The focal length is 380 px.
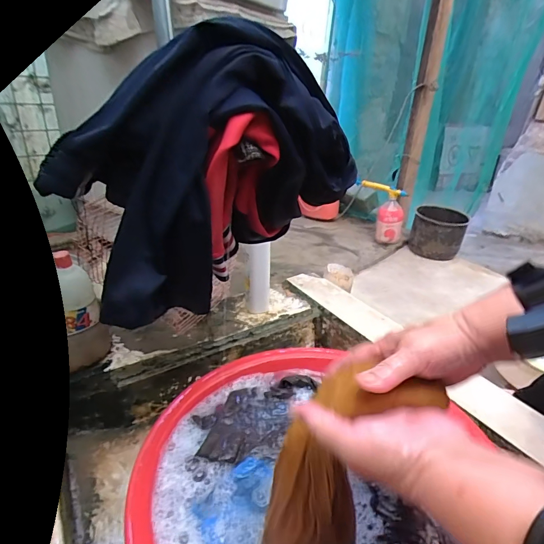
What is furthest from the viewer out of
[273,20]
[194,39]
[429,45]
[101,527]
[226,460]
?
[429,45]

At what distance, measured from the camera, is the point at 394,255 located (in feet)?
4.88

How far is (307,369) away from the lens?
654 mm

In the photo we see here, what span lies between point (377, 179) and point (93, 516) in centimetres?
158.0

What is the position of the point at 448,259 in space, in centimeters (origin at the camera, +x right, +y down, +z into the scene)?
(69.2, -4.7, 147.1)

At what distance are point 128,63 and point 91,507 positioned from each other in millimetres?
904

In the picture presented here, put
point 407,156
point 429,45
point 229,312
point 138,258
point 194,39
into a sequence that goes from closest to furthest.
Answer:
point 194,39
point 138,258
point 229,312
point 429,45
point 407,156

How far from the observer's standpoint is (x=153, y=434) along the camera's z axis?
502 millimetres

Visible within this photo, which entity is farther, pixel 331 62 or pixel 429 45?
pixel 331 62

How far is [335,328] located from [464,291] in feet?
2.07

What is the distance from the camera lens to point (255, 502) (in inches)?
17.64

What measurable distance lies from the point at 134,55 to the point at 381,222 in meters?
1.04

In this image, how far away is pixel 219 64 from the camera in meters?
0.31

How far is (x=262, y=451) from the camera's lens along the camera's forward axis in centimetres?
50.6

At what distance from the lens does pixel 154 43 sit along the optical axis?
0.78m

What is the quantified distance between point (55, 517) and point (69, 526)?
4.74 inches

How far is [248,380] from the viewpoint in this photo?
2.050ft

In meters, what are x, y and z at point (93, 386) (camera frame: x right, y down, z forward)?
(-0.307, 0.196, 0.647)

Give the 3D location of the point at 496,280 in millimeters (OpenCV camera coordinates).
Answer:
(770, 28, 1290)

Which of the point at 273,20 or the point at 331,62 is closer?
the point at 273,20

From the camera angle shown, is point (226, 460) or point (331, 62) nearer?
point (226, 460)

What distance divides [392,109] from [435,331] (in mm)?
2568

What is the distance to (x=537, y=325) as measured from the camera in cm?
26.2
